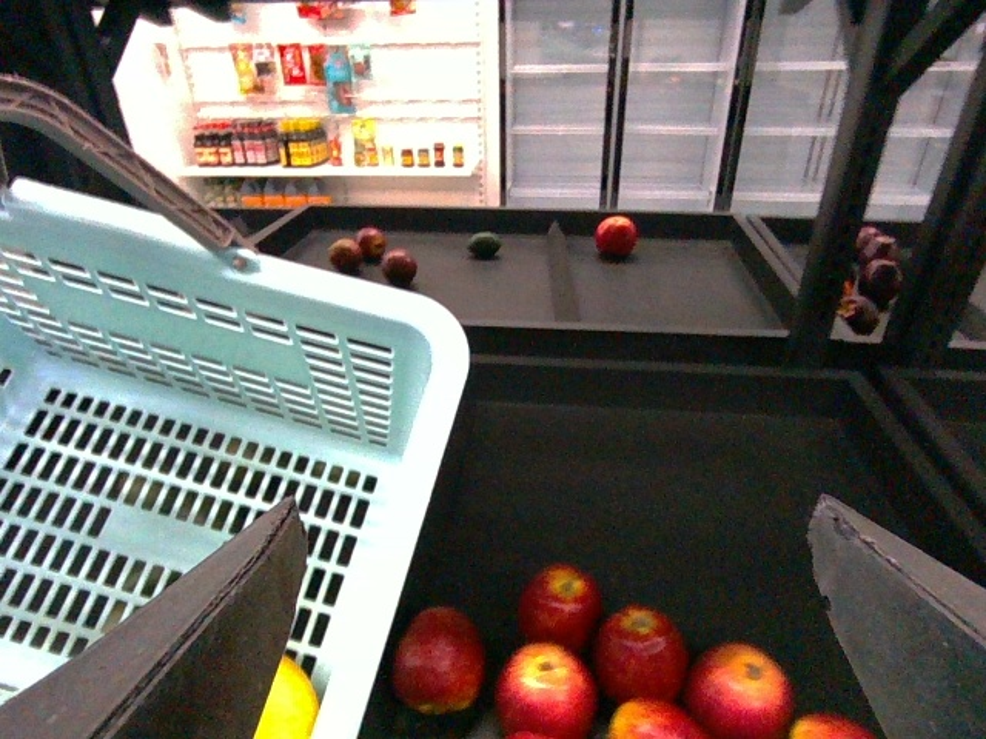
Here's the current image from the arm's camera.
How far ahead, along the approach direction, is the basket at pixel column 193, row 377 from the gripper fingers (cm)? 30.2
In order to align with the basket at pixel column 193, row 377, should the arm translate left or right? left
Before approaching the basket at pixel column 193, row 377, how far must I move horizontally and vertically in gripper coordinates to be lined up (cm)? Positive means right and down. [-22.4, 15.0]
